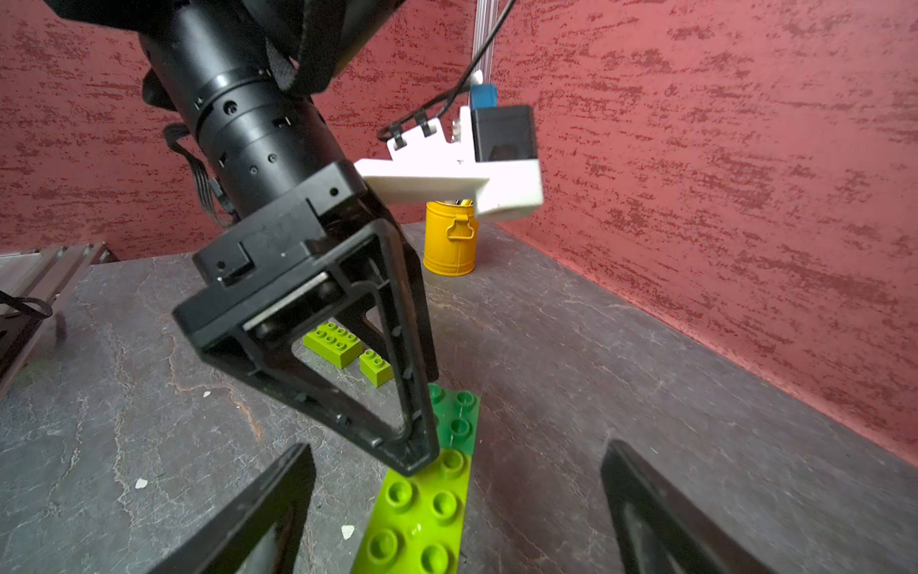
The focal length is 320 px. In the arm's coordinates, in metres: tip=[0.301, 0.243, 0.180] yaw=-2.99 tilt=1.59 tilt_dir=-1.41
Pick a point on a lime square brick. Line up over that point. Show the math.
Lime square brick: at (374, 369)
Going straight down, the gripper lands at: (450, 523)
Error right in the image ≈ -0.075 m
Error up in the image ≈ 0.193 m
Image right, in the arm's axes = (cos(yaw), sin(yaw)) = (cos(-2.99), sin(-2.99)) = (-0.989, -0.151)
Image up, in the arm's axes = (-sin(yaw), cos(yaw)) = (0.151, -0.989)
Move = error right * image right + error up * image up = -0.075 * (-0.989, -0.151) + 0.193 * (0.151, -0.989) = (0.103, -0.180) m
New position = tip + move = (0.301, 0.243) + (0.103, -0.180) = (0.404, 0.063) m
Distance to move = sqrt(0.103^2 + (-0.180)^2) = 0.207 m
Lined up to begin with (within 0.02 m)? 0.207 >= 0.02, so no
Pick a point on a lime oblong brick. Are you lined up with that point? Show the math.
Lime oblong brick: at (330, 341)
Going straight down, the gripper lands at: (450, 523)
Error right in the image ≈ -0.130 m
Error up in the image ≈ 0.223 m
Image right, in the arm's axes = (cos(yaw), sin(yaw)) = (cos(-2.99), sin(-2.99)) = (-0.989, -0.151)
Image up, in the arm's axes = (-sin(yaw), cos(yaw)) = (0.151, -0.989)
Move = error right * image right + error up * image up = -0.130 * (-0.989, -0.151) + 0.223 * (0.151, -0.989) = (0.162, -0.201) m
New position = tip + move = (0.301, 0.243) + (0.162, -0.201) = (0.463, 0.042) m
Distance to move = sqrt(0.162^2 + (-0.201)^2) = 0.258 m
Lined up (within 0.02 m)? 0.258 >= 0.02, so no
